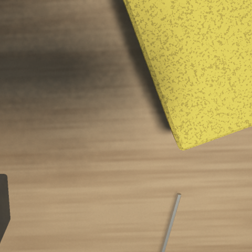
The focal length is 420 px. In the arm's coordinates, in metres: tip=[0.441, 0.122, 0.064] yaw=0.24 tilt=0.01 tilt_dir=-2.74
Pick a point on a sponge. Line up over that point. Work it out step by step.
Sponge: at (209, 65)
Spot straight below the gripper: (125, 91)
Gap right in the image ≈ 0.041 m
Gap up in the image ≈ 0.022 m
Image right, in the arm's axes = (cos(yaw), sin(yaw)) = (cos(0.24), sin(0.24)) = (0.971, 0.238)
Image up, in the arm's axes = (-sin(yaw), cos(yaw)) = (-0.238, 0.971)
Move = gap right × image right + gap up × image up = 0.041 × (0.971, 0.238) + 0.022 × (-0.238, 0.971) = (0.035, 0.031) m
New position = tip + move = (0.441, 0.122) + (0.035, 0.031) = (0.476, 0.153) m
Length of the move = √(0.035² + 0.031²) = 0.047 m
Lined up to begin with (within 0.02 m)? 0.047 ≥ 0.02, so no
